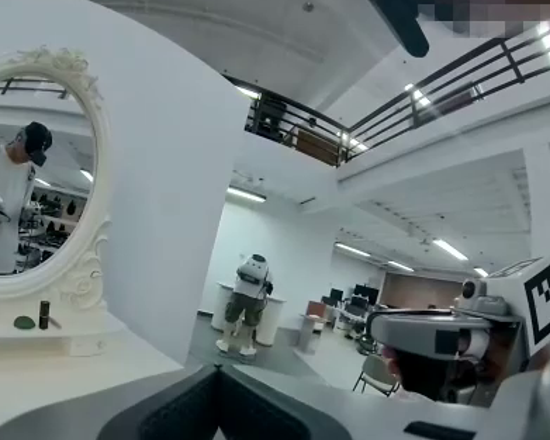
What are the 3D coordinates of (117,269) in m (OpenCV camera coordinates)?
(-0.636, 0.185, 0.694)

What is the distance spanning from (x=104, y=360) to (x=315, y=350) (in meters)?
3.758

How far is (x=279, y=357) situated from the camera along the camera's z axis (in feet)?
8.577

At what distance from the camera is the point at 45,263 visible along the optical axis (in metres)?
0.355

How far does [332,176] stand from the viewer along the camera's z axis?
3240 millimetres

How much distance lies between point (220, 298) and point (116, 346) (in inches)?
106.21

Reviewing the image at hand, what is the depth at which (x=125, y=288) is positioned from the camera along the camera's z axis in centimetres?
70.3

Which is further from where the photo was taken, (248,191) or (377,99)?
(377,99)

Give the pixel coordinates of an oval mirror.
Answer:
(14, 189)

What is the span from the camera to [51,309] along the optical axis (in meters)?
0.347

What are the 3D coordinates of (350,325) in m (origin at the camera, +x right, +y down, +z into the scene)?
(2.014, 2.551, 4.971)

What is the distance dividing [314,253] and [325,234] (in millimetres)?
484

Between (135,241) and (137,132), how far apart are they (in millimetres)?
502

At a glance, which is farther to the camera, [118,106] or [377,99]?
[377,99]

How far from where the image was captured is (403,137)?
222.1 cm

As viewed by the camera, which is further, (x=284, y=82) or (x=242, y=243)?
(x=284, y=82)

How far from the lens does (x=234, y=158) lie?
1.086m

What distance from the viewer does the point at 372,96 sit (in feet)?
13.182
